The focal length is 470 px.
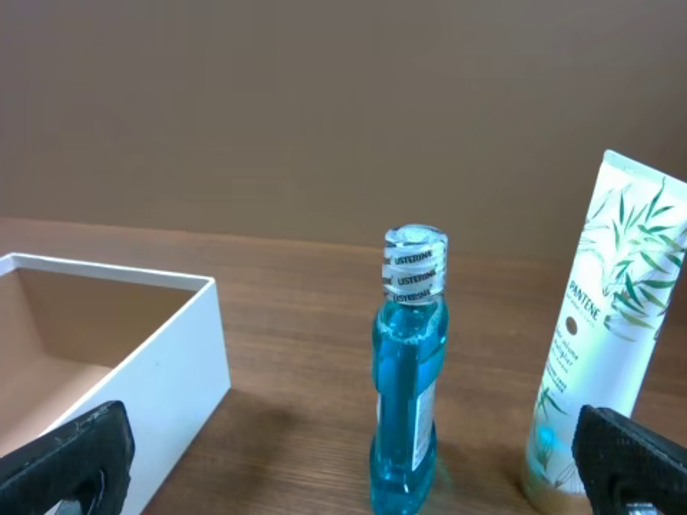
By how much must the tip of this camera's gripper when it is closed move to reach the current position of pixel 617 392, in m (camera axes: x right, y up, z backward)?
(0.128, -0.031, -0.122)

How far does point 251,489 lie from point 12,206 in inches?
26.78

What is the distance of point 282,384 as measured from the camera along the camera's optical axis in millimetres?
387

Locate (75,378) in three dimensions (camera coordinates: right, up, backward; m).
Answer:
(-0.224, -0.101, -0.396)

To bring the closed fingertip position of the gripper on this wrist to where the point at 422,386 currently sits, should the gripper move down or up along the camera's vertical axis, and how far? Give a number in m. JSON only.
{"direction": "down", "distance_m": 0.029}

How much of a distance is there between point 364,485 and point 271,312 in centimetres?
22.9

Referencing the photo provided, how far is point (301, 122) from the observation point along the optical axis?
0.583 metres

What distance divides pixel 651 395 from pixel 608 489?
0.353 m

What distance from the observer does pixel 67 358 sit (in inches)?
16.39

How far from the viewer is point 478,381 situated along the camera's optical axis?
38.4cm

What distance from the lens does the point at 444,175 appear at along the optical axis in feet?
1.877

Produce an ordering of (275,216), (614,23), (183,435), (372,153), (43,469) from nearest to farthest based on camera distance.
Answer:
(43,469) → (183,435) → (614,23) → (372,153) → (275,216)

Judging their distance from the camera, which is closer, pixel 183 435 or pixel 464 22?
pixel 183 435

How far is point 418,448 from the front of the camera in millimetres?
252

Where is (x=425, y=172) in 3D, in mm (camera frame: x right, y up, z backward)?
(103, 106, -575)

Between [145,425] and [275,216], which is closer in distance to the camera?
[145,425]

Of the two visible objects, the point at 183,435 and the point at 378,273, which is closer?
the point at 183,435

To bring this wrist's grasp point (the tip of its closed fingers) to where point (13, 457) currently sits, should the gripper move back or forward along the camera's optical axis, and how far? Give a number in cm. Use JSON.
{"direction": "back", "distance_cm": 2.5}

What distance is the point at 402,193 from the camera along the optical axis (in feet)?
1.951

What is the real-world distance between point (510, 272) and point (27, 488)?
1.813 feet

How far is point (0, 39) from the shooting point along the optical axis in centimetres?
62.1

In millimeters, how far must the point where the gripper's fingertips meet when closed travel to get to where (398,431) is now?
157

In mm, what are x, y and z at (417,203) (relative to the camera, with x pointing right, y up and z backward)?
(96, 69, -596)

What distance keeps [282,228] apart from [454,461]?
1.380 feet

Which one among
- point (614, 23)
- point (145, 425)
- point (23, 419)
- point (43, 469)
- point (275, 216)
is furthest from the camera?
point (275, 216)

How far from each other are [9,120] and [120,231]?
0.215 meters

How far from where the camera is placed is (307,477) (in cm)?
30.5
